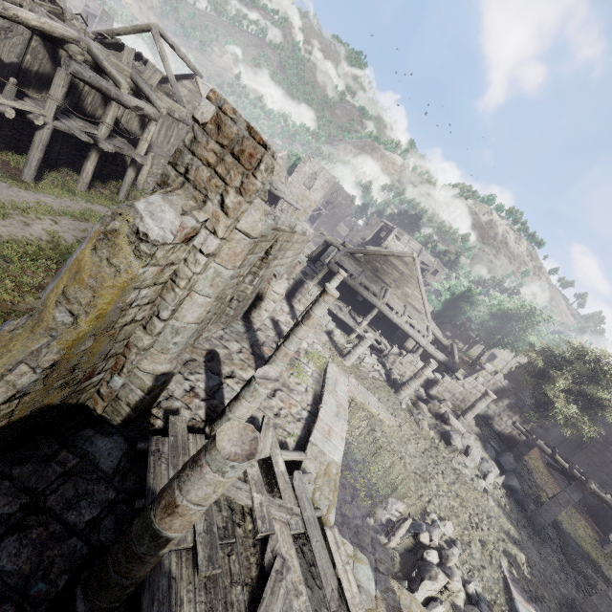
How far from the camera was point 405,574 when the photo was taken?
8.27 meters

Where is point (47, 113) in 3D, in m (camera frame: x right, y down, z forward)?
(-9.74, -7.26, 11.52)

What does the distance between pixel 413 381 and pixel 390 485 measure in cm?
679

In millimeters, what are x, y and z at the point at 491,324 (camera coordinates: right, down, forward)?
(18018, 1816, 29797)

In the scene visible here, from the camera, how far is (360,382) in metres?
16.2

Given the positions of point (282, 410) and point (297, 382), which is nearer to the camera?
point (282, 410)

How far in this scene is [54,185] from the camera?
1302 cm

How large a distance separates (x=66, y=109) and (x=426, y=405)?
911 inches

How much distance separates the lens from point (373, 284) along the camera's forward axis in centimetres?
2223

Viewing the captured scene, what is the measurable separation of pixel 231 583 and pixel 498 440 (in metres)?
19.2

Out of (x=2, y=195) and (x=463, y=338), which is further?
(x=463, y=338)

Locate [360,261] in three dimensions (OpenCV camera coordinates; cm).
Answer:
(414, -341, 2345)

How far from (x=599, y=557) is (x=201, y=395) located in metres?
22.7

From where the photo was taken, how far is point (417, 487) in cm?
1174

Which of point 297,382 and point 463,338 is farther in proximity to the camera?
point 463,338

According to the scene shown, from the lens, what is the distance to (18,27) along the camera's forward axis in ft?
36.7

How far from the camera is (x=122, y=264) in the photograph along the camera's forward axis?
158 inches

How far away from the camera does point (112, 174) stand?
17.8 m

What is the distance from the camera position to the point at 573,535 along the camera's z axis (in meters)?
16.1

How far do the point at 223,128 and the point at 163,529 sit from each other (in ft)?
16.6

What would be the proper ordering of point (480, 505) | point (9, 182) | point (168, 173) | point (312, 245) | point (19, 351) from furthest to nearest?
point (312, 245), point (480, 505), point (9, 182), point (168, 173), point (19, 351)

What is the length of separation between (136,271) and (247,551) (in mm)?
5099

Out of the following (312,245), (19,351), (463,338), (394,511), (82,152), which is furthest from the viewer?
(312,245)
